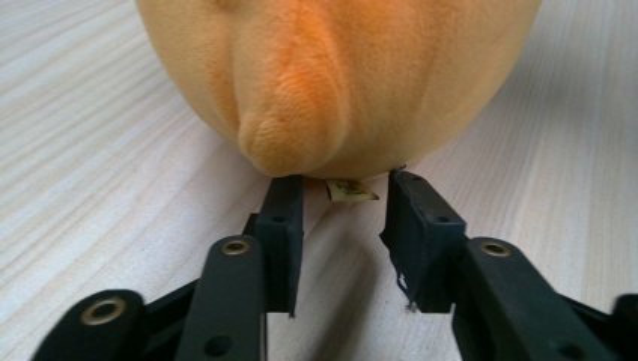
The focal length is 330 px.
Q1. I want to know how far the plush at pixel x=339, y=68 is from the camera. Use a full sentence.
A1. In camera coordinates, the plush at pixel x=339, y=68 has a depth of 0.072 meters.

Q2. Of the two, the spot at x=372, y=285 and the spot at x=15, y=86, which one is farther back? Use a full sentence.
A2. In this photo, of the spot at x=372, y=285 and the spot at x=15, y=86, the more distant one is the spot at x=15, y=86.

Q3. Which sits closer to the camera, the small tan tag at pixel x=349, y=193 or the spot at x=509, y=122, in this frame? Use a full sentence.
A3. Of the small tan tag at pixel x=349, y=193 and the spot at x=509, y=122, the one in front from the camera's view is the small tan tag at pixel x=349, y=193.

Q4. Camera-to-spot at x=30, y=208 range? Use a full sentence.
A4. The estimated depth of the spot at x=30, y=208 from the camera is 0.112 meters.

